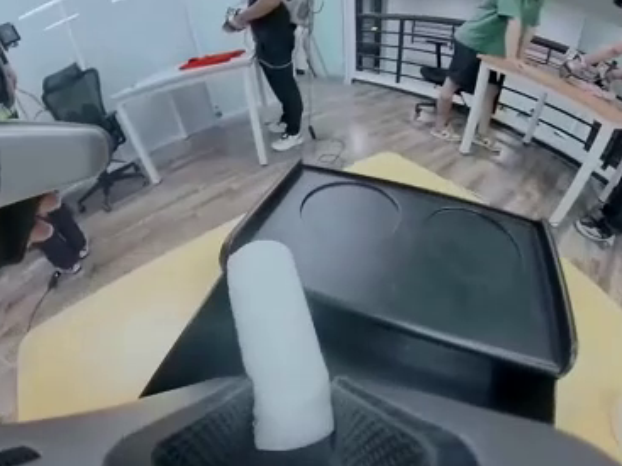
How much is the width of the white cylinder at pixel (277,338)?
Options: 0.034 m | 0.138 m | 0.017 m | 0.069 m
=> 0.034 m
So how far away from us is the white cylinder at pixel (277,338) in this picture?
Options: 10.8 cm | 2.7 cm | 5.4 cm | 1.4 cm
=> 10.8 cm
